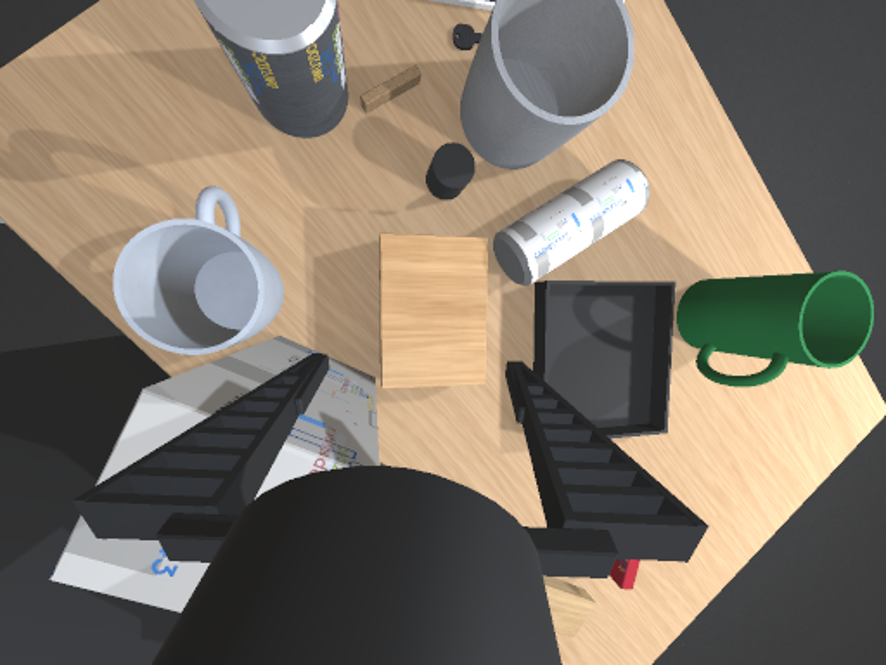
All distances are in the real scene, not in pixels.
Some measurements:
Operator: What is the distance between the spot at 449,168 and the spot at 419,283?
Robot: 0.093 m.
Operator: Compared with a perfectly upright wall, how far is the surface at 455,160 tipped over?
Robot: 90 degrees.
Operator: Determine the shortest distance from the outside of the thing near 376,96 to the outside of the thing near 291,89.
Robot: 0.010 m.
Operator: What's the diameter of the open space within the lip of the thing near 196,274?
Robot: 0.075 m.
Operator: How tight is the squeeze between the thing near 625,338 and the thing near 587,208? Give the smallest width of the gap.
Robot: 0.007 m.
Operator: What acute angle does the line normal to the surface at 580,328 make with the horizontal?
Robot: 90 degrees.
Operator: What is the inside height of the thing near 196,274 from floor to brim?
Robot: 0.077 m.
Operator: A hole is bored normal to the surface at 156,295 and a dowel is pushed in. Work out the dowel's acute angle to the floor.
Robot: 4 degrees.
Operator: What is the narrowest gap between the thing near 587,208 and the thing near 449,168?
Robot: 0.046 m.
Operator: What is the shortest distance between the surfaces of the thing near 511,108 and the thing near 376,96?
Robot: 0.036 m.
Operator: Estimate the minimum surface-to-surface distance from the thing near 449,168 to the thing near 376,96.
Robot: 0.061 m.
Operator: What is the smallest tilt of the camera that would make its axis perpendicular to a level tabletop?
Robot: 12 degrees.
